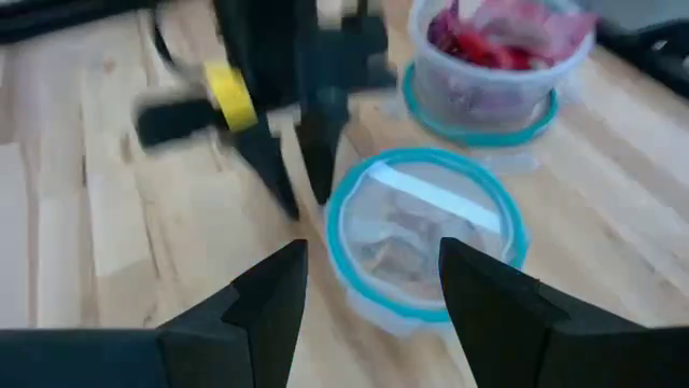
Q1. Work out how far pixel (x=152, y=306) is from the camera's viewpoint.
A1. Depth: 26.7 cm.

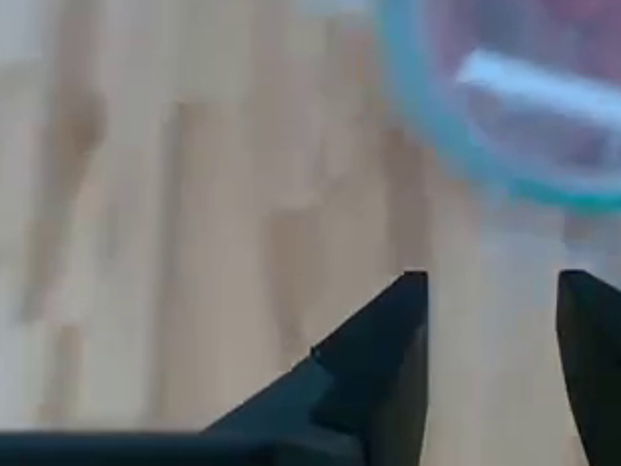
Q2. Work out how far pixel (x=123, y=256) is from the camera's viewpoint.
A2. Depth: 41.0 cm.

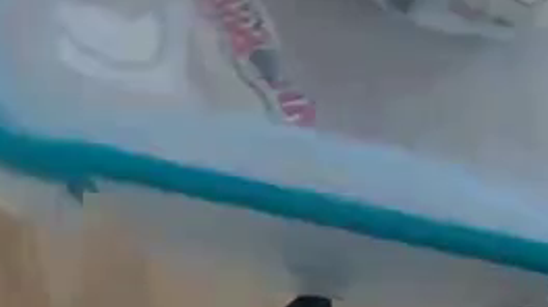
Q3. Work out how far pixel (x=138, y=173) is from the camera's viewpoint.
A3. Depth: 10.5 cm.

